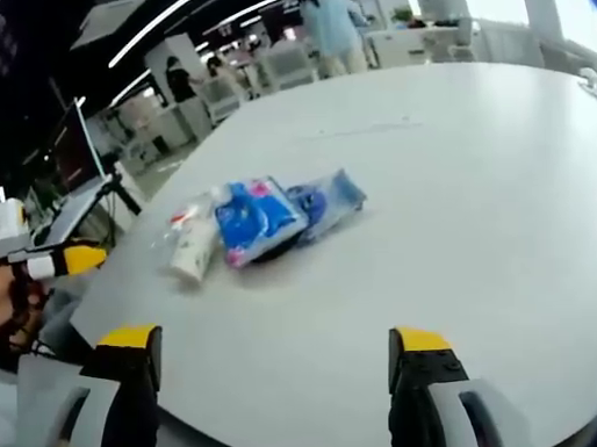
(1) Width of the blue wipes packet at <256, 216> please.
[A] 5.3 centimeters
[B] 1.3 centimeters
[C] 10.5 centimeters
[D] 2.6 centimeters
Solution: [C]
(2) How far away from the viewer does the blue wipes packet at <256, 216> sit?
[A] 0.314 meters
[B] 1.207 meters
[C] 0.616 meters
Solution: [A]
